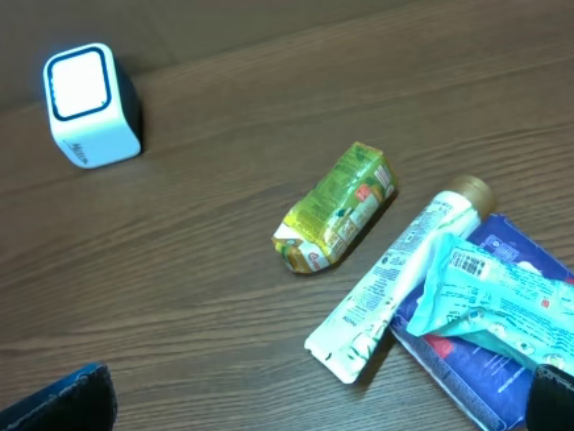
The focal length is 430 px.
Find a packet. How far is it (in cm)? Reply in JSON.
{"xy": [324, 222], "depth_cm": 39.1}
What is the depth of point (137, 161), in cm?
53.3
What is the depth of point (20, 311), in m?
0.455
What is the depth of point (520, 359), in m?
0.285
